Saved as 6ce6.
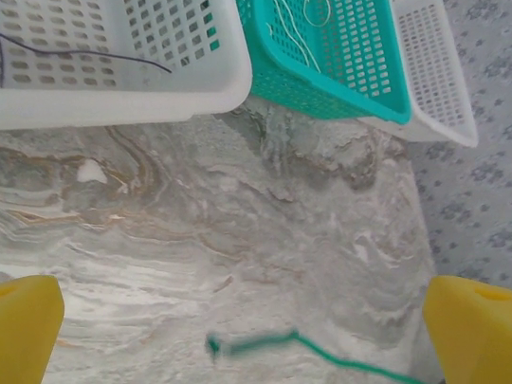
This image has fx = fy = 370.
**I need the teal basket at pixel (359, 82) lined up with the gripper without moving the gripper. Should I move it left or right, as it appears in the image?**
left

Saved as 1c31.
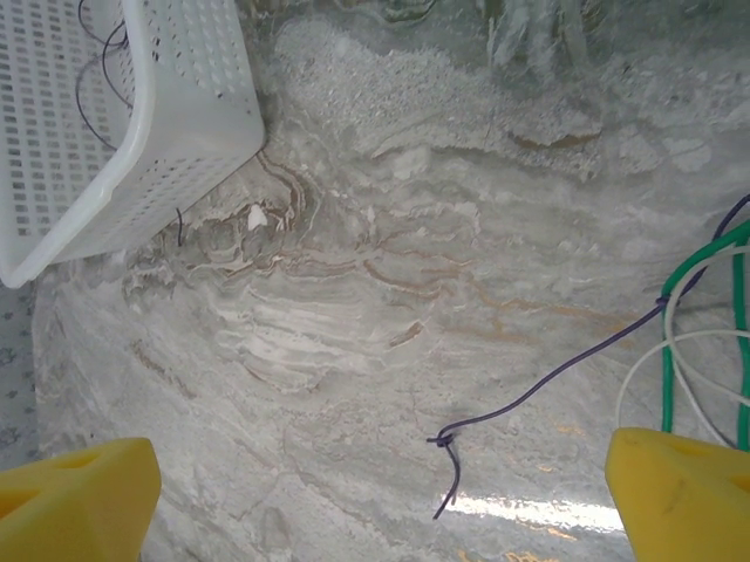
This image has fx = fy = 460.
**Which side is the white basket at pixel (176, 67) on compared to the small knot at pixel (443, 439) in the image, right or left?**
left

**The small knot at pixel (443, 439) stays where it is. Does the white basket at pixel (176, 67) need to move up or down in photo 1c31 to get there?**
down

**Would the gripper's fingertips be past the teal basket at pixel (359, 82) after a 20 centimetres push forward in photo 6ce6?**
no

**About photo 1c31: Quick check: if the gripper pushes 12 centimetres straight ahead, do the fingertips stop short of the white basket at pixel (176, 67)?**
yes

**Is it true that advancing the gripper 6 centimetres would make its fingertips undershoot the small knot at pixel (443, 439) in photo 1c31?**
yes

